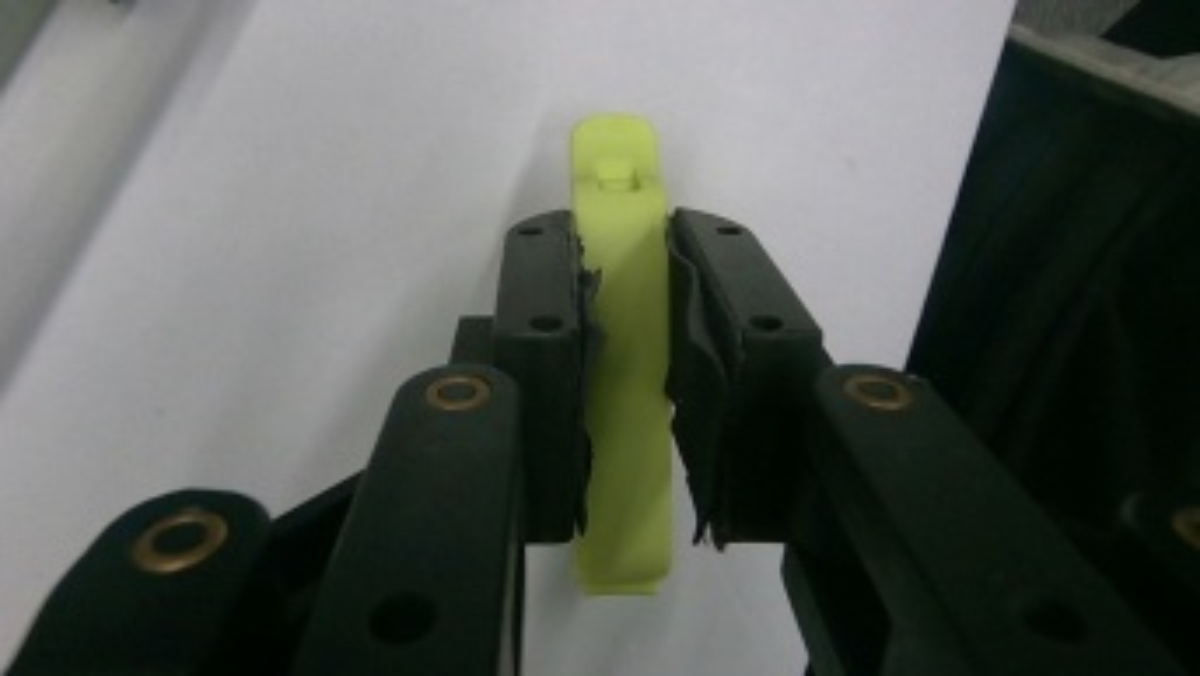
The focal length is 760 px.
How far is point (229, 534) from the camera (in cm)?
6.0
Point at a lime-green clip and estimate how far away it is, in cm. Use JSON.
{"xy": [617, 197], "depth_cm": 10.2}
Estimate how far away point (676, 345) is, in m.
0.10
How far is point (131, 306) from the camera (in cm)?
11.6
